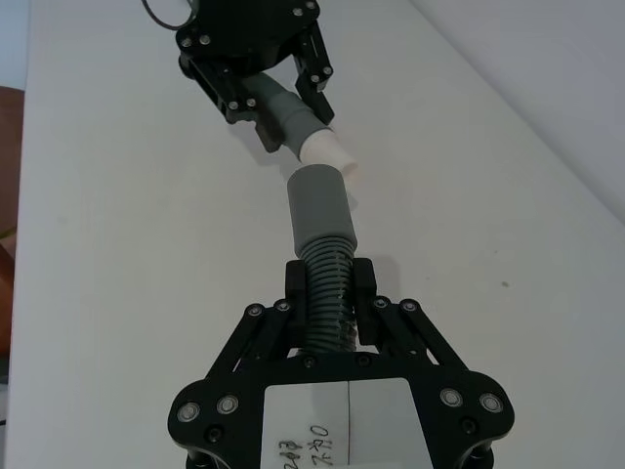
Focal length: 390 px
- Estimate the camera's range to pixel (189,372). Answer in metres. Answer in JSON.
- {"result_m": 0.216}
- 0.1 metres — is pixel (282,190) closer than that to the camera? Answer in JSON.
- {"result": false}
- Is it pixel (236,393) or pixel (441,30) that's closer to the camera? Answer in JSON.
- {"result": "pixel (236,393)"}
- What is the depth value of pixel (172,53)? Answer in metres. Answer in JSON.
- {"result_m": 0.374}
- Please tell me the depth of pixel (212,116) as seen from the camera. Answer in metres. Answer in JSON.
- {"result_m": 0.328}
